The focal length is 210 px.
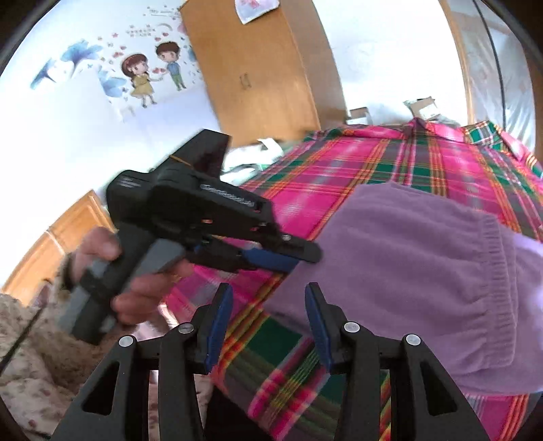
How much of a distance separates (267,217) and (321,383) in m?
0.12

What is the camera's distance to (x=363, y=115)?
1216 millimetres

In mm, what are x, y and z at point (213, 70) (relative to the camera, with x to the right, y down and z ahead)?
(-399, -1146, 1098)

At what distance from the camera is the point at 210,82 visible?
119.0 cm

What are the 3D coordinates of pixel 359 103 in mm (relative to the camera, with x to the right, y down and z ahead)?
(662, -966, 1233)

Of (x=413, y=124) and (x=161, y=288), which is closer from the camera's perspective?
(x=161, y=288)

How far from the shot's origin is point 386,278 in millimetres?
149

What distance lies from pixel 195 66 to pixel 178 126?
0.54 m

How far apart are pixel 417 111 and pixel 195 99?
5.017ft

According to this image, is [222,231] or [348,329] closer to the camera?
[348,329]

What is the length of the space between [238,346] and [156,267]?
0.311 feet

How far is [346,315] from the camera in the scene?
14.2 cm

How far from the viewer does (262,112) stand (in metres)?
1.16

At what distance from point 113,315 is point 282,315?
0.427 feet

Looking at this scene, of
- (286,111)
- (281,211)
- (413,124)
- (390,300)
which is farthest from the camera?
(286,111)

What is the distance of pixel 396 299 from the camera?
0.443 feet

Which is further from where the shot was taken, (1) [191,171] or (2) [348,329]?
(1) [191,171]

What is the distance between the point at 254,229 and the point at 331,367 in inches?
3.98

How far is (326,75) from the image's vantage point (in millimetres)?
1025

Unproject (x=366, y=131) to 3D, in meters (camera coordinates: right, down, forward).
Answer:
(0.278, -0.295, 0.511)

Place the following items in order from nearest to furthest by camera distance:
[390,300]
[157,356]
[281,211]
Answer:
[157,356]
[390,300]
[281,211]

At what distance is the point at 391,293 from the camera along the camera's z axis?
0.460 ft

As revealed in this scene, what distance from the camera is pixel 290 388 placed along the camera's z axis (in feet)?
0.39
